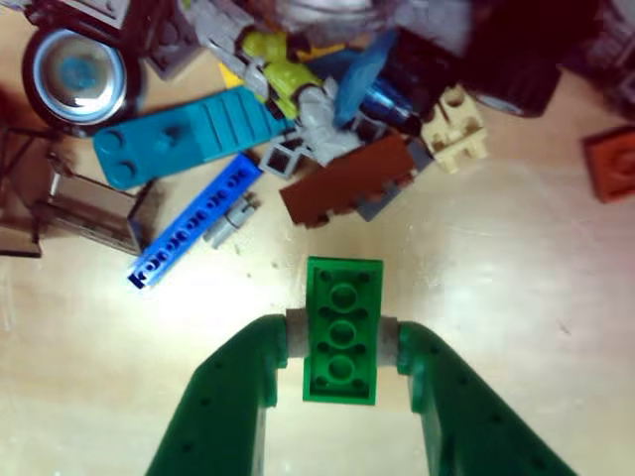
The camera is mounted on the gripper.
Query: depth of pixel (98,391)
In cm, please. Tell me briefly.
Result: It's 17.0 centimeters away.
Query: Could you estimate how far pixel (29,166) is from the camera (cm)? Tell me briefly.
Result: Pixel (29,166) sits about 15.0 centimeters away.
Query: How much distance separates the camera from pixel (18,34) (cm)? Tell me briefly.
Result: Looks like 14.5 centimeters.
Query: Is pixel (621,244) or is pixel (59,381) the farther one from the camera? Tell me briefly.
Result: I'd go with pixel (59,381).
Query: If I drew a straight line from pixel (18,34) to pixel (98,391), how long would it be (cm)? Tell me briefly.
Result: Around 16.8 centimeters.
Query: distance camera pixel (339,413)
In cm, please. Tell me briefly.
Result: The camera is 16.4 centimeters from pixel (339,413).
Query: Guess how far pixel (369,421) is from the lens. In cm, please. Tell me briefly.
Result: The camera is 16.4 centimeters from pixel (369,421).
